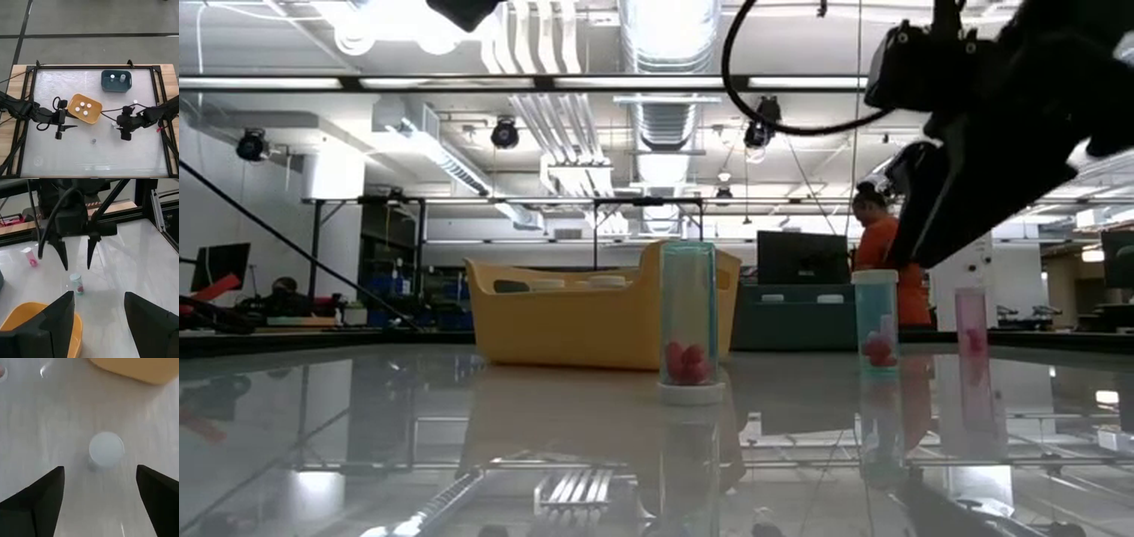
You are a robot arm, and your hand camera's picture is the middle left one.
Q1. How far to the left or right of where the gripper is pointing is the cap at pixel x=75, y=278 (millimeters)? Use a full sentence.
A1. The arm's lateral step to align the jaws with the cap at pixel x=75, y=278 is 33 mm left.

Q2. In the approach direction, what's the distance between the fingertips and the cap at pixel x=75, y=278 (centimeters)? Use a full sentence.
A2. For the fingertips to be even with the cap at pixel x=75, y=278, the arm must advance 24.6 cm.

